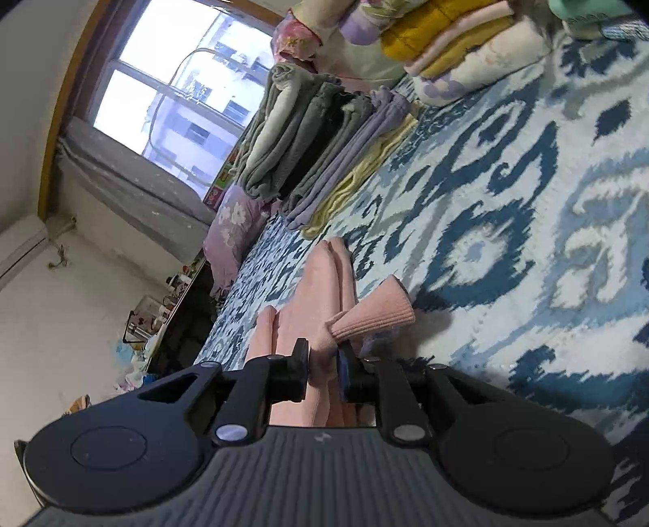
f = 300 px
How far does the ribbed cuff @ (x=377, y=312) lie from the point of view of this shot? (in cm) 13.9 centimeters
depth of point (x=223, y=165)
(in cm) 178.3 centimeters
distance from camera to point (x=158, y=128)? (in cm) 166.5 centimeters
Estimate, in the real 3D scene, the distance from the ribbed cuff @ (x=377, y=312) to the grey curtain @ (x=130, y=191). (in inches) 87.7 inches
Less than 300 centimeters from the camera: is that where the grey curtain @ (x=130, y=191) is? yes
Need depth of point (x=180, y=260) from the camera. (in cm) 204.8 centimeters
